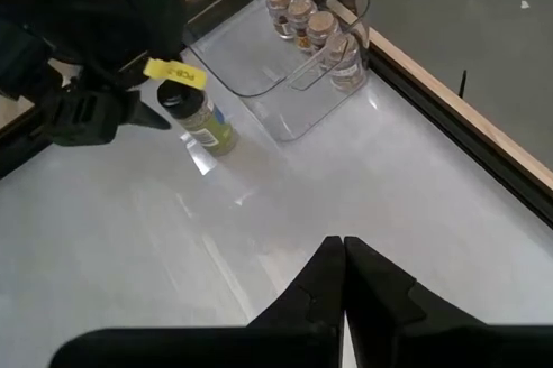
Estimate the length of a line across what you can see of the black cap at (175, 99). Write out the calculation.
Actual span ≈ 4.4 cm
Edge pixels: (157, 94), (199, 107)
Apparent span = √((199 - 157)² + (107 - 94)²) = 44 px
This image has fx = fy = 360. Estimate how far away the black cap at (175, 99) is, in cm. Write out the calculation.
Distance from the camera = focal length · actual span / apparent span = 360 · 4.4 / 44 = 36.0 cm
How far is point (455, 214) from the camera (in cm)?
36.1
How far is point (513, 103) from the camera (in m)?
1.32
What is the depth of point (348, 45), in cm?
39.7
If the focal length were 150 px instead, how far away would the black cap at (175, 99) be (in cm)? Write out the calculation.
Distance from the camera = focal length · actual span / apparent span = 150 · 4.4 / 44 = 15.0 cm
